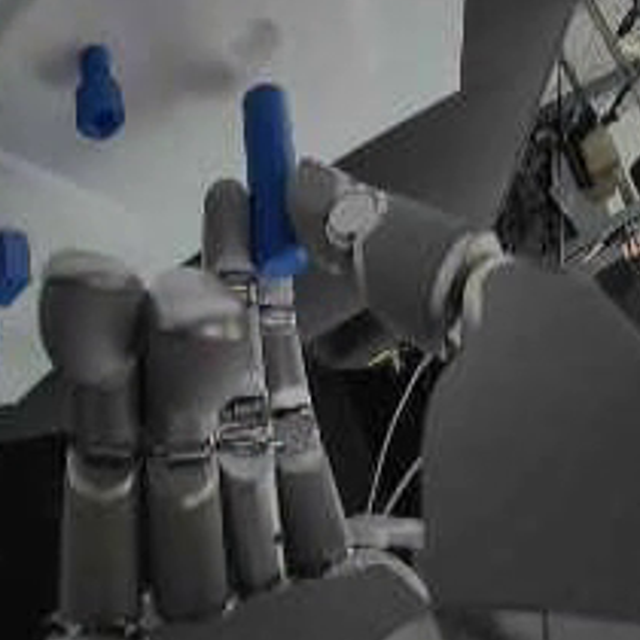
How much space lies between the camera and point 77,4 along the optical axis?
8.5 cm

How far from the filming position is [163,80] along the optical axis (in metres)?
0.124

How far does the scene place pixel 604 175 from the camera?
3.670 feet

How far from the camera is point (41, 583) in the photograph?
0.410 m

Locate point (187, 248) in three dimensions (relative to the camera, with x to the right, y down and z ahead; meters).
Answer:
(-0.079, -0.034, 0.237)

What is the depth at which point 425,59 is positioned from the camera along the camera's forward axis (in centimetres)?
17.6

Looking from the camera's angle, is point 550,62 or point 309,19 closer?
point 309,19

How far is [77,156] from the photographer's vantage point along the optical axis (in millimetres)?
132

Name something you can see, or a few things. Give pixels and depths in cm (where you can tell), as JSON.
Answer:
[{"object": "blue peg", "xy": [269, 172]}, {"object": "block", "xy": [1, 266], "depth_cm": 13.3}, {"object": "short peg", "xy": [96, 89], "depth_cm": 9.4}]

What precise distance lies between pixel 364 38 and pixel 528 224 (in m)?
1.620

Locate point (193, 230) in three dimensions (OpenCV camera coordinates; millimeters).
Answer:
(-71, -40, 222)

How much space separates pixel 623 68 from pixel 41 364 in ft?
4.899

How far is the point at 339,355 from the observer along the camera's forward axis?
4.403ft

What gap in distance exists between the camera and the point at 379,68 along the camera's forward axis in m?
0.170

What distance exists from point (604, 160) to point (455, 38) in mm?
1306

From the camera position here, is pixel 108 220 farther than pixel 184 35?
Yes

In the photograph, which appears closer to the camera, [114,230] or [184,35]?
[184,35]

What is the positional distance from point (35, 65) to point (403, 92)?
0.539 ft
